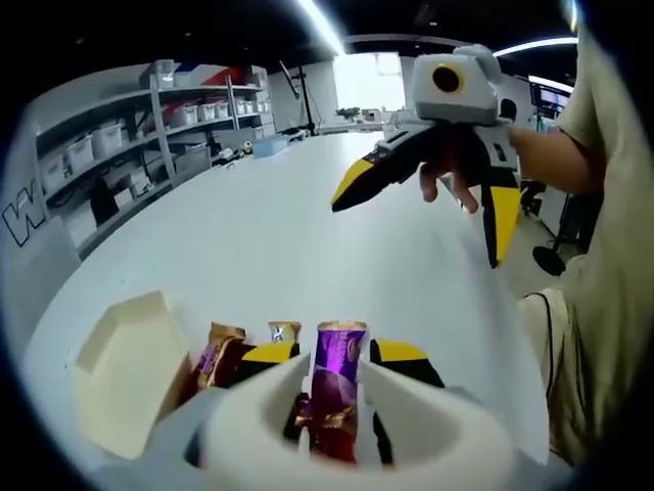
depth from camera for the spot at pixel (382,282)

It's about 210 millimeters away.

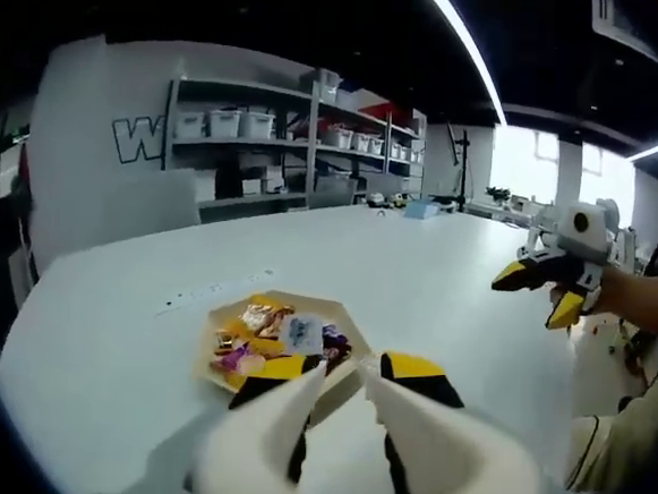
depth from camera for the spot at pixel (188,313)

It's about 333 millimeters away.

